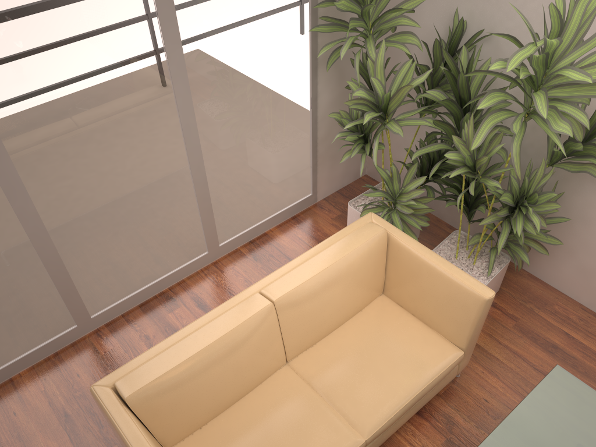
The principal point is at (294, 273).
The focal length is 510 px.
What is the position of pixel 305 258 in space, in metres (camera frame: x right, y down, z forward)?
(0.06, -0.08, 2.74)

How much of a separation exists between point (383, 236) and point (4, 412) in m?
2.46

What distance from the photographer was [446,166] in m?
3.35

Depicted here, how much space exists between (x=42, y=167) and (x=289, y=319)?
1.47 m

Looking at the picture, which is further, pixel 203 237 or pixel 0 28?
pixel 203 237

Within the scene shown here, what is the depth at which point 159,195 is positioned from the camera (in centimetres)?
319

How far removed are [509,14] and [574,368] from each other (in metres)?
2.12

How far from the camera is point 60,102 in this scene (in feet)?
8.18

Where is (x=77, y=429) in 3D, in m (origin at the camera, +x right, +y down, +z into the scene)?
(-1.25, 0.90, 2.96)

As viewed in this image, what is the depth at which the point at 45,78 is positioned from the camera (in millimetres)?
2388

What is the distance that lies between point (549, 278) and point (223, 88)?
8.34 ft

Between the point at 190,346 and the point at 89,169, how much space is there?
119 cm

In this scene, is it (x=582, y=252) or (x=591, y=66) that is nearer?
(x=591, y=66)

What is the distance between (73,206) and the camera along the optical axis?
2847mm

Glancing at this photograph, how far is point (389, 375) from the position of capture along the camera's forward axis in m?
2.66

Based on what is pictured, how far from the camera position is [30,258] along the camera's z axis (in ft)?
9.34

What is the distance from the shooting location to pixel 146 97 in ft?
9.12

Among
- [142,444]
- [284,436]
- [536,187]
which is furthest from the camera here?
[536,187]

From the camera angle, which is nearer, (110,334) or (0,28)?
(0,28)

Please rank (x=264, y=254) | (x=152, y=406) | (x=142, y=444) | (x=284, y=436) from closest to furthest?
(x=142, y=444), (x=152, y=406), (x=284, y=436), (x=264, y=254)

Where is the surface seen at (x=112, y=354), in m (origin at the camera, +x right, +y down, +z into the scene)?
(-1.18, 0.52, 3.32)

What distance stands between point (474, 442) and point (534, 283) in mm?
1359

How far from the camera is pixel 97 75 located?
8.34 ft
